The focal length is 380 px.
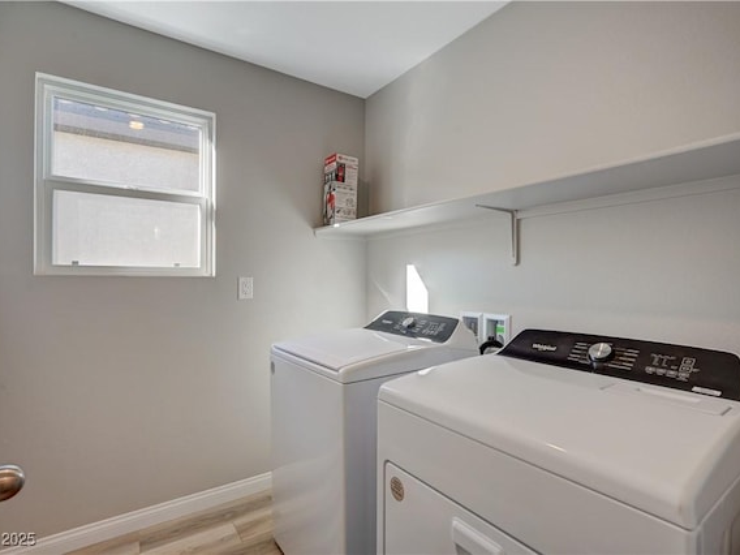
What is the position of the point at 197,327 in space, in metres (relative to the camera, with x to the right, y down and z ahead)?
(-0.90, 0.26, 2.02)

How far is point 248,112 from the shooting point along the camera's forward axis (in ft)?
7.09

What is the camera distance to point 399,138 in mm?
2291

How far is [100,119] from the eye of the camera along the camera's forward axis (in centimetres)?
186

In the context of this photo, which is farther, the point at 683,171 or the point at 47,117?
the point at 47,117

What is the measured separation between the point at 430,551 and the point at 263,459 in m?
1.59

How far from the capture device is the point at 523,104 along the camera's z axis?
1617mm

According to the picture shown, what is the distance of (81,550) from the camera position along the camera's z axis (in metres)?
1.74

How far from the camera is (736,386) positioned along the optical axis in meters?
0.83

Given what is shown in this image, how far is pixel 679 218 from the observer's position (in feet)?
3.86

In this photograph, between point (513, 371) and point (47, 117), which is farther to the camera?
point (47, 117)

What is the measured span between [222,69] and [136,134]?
0.57 m

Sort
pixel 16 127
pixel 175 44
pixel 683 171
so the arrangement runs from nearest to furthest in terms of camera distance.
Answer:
pixel 683 171, pixel 16 127, pixel 175 44

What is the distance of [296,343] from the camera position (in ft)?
5.45

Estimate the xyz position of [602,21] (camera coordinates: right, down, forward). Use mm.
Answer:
(830, -913, 1350)

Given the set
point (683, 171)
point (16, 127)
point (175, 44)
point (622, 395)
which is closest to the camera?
point (622, 395)

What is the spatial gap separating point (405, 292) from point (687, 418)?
1.58 m

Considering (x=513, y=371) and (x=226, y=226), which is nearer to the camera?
(x=513, y=371)

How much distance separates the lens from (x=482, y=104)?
1787 millimetres

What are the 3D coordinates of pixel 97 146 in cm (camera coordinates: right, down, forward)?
(-129, -62, 185)

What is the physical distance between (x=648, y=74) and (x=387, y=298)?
1.61 m

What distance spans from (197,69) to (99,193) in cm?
80

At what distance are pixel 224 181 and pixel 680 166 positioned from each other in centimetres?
195
